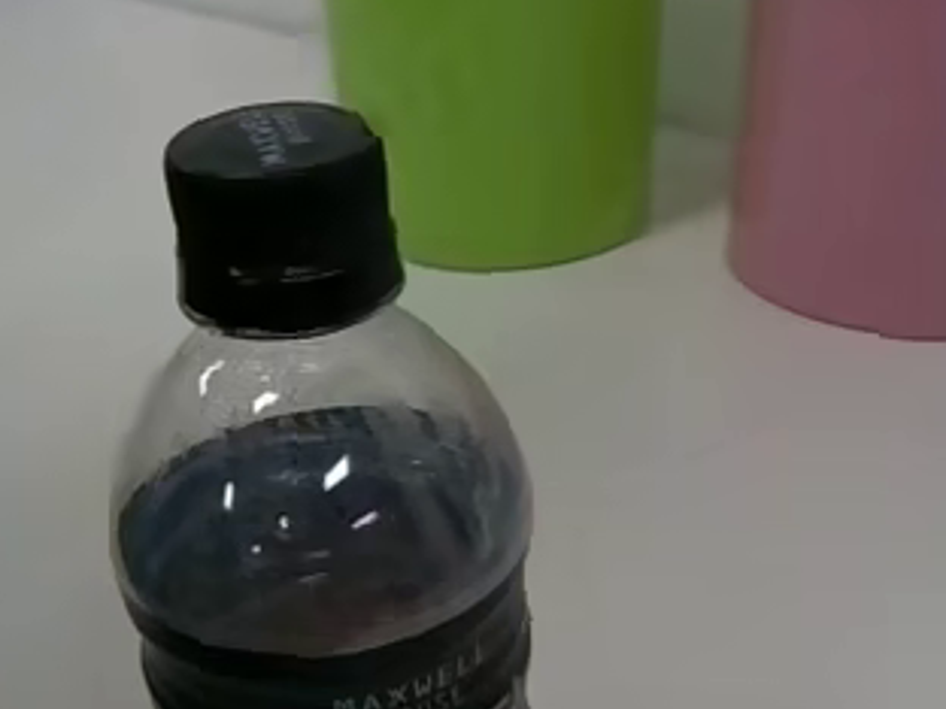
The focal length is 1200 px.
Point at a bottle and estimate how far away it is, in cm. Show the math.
Location: (319, 546)
Opposite edges: (123, 581), (523, 578)
Size in pixels = √((523 − 123)² + (581 − 578)²) = 400 px
True size ≈ 6.2 cm
Depth = focal length × true size / size in pixels = 1200 × 6.2 / 400 = 18.6 cm
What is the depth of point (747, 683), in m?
0.326
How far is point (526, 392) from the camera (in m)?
0.454
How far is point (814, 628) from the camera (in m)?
0.343
